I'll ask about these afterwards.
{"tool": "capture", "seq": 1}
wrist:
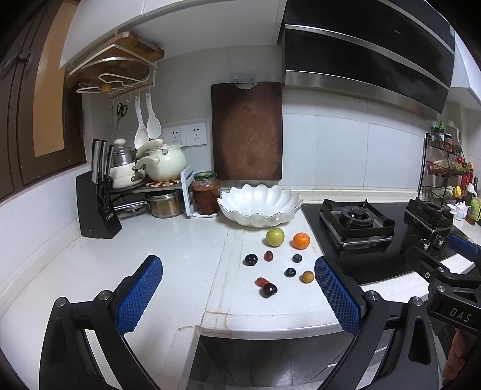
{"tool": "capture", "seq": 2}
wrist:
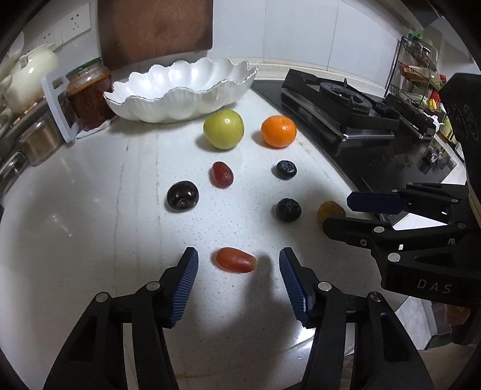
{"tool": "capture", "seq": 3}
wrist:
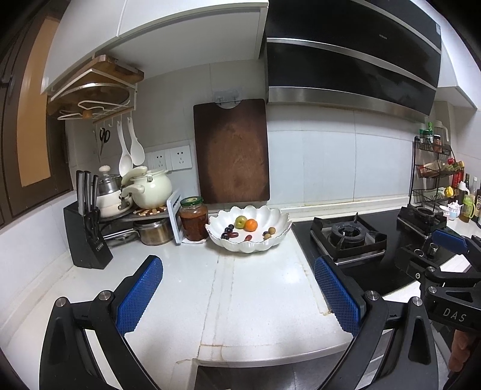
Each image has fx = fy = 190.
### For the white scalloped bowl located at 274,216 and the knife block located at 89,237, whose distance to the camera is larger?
the white scalloped bowl

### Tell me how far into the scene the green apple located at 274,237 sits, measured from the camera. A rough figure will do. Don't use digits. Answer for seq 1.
forty-five centimetres

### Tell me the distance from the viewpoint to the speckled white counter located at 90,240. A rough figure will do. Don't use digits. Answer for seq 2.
fourteen centimetres

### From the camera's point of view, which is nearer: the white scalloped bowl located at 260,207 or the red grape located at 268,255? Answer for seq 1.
the red grape

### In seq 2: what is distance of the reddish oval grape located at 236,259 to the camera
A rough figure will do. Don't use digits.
thirteen centimetres

